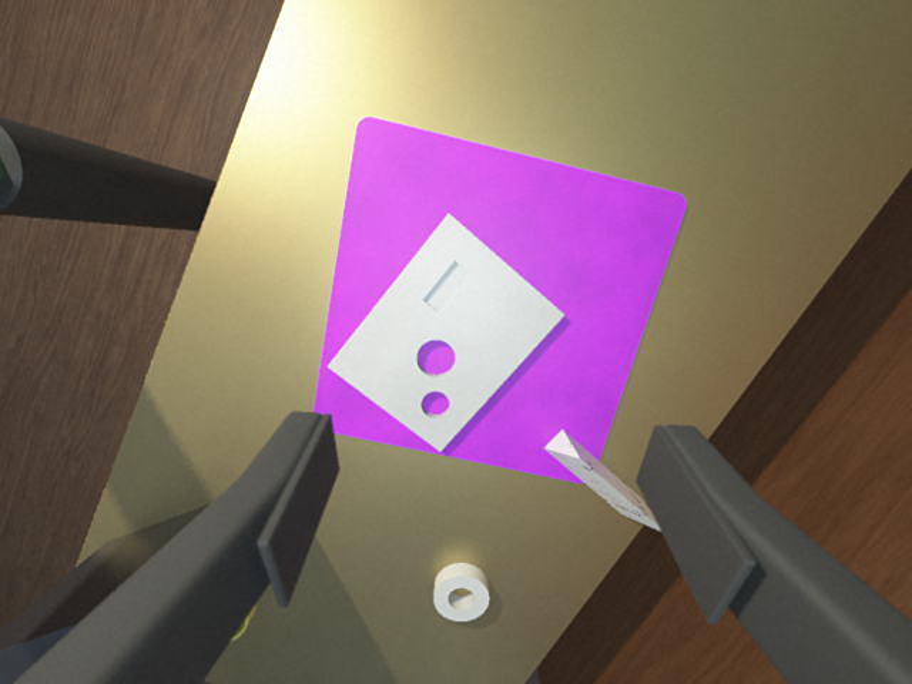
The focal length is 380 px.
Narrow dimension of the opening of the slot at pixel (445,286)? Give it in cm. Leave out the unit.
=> 1.9
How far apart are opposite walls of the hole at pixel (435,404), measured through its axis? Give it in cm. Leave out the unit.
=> 3.1
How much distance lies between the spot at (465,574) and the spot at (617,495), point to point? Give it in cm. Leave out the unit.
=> 20.3
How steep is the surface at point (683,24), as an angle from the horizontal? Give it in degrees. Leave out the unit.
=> 0
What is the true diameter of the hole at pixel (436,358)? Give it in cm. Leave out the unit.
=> 4.0
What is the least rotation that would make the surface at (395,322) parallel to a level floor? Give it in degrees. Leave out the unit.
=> 0
